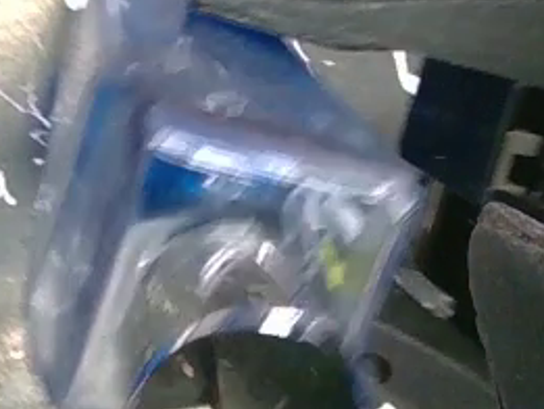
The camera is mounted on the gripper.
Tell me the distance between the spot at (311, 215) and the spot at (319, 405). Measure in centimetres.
3.7 centimetres
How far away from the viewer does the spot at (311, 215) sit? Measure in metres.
0.174 metres
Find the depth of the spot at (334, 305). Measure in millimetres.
178 millimetres
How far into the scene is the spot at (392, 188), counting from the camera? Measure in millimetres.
179 millimetres
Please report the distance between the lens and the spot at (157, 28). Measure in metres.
0.215 metres
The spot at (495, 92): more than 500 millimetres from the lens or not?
no
